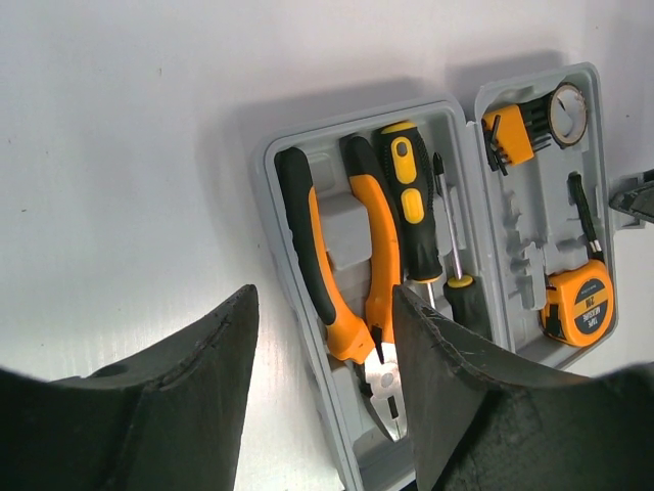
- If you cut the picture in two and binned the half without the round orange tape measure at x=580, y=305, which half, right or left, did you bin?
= left
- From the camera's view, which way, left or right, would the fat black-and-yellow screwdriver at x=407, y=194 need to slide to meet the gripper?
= left
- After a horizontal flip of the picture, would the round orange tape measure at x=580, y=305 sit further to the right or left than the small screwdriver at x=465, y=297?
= left
